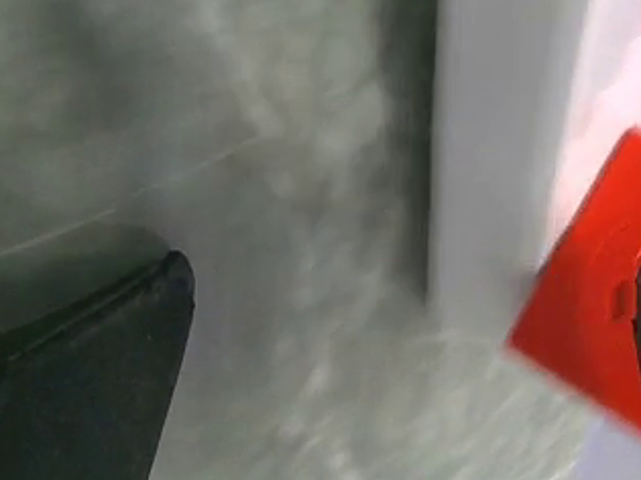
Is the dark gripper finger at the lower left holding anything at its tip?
No, nothing is touching the tip of the gripper finger.

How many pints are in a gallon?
There are eight pints in a gallon.

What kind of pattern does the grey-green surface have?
Cloudy, marble-like mottling.

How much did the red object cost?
The photo can't show that.

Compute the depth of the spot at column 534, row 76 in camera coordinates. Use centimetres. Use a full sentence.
In camera coordinates, the spot at column 534, row 76 has a depth of 14.0 centimeters.

